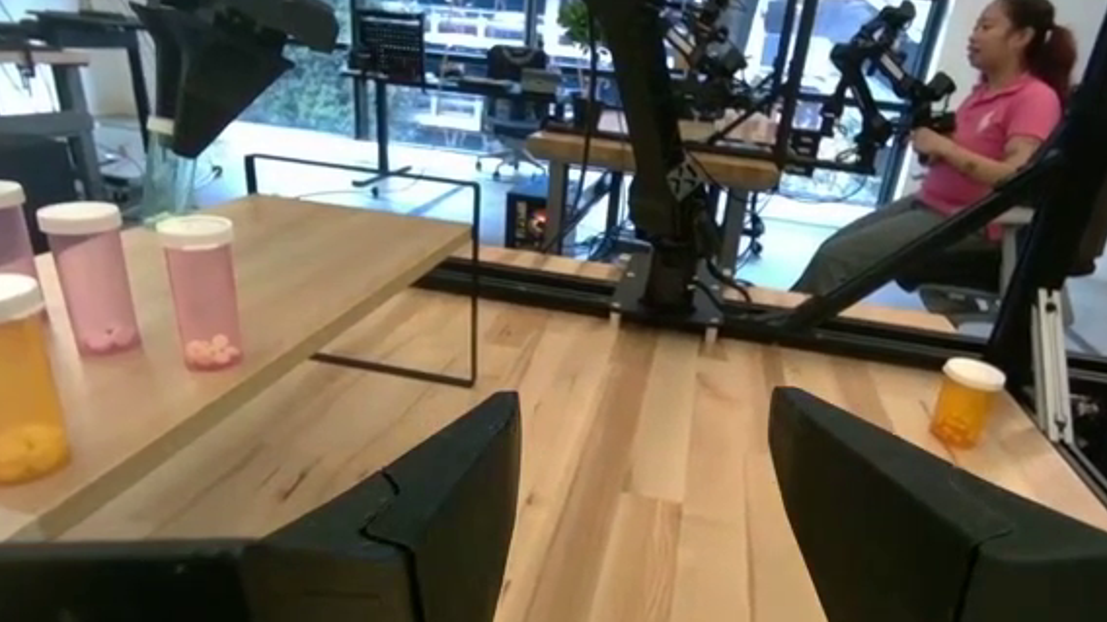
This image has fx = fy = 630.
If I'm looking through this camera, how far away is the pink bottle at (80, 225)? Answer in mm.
Estimated at 252 mm.
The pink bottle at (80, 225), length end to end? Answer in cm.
Estimated 6.5 cm.
